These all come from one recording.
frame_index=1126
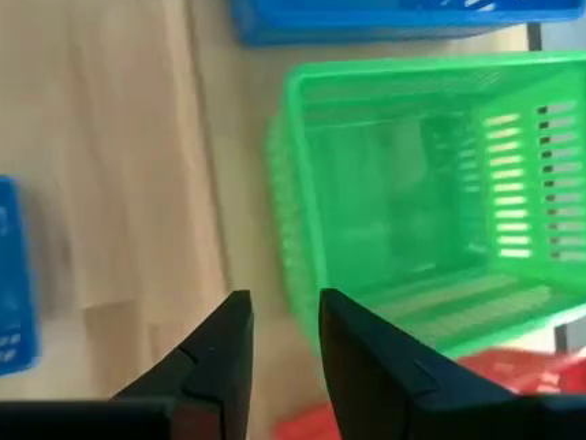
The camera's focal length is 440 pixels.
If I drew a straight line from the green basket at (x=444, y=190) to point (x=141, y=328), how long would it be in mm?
229
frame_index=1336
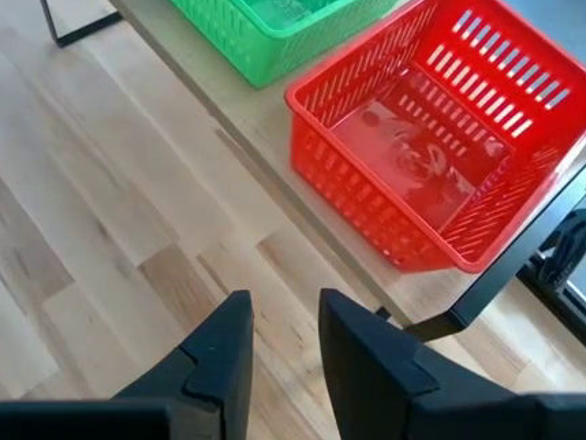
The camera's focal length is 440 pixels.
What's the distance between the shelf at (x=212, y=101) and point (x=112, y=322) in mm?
189
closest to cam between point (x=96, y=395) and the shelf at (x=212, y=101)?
shelf at (x=212, y=101)
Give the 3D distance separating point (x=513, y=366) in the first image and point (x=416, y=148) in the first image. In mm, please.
115
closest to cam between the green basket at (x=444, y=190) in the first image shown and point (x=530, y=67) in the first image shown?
point (x=530, y=67) in the first image shown
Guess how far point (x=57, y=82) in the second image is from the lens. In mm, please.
400
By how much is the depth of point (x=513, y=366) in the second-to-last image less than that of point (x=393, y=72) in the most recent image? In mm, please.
86
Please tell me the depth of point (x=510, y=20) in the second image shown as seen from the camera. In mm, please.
262
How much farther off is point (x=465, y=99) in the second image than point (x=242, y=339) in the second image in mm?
224
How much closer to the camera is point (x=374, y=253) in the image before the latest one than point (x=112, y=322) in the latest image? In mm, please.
99
